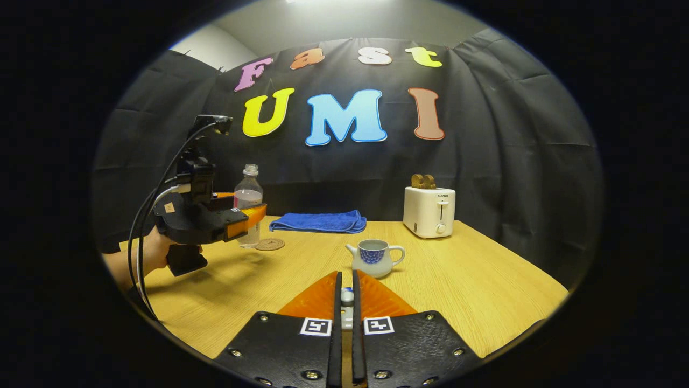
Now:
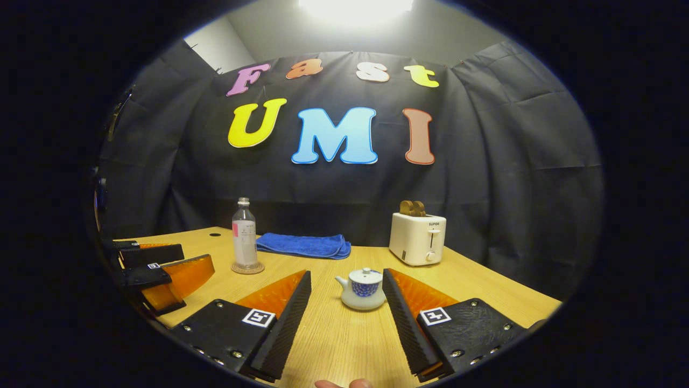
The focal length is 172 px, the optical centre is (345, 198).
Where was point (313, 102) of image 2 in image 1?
[320, 88]
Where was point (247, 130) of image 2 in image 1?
[260, 120]
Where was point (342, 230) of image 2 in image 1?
[357, 206]
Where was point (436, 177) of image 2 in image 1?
[447, 151]
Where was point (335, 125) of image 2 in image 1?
[343, 108]
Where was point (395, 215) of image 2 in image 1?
[407, 189]
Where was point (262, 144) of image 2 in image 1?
[276, 131]
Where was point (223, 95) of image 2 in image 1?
[231, 90]
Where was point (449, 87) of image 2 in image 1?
[453, 66]
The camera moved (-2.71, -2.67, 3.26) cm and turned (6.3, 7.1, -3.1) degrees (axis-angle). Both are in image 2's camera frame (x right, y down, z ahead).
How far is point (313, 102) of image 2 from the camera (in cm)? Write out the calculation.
Match in image 1: (320, 88)
Lens distortion: too large to triangulate
Estimated depth: about 68.0 cm
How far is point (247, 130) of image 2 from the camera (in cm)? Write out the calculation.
Match in image 1: (260, 120)
Lens distortion: too large to triangulate
Estimated depth: about 65.9 cm
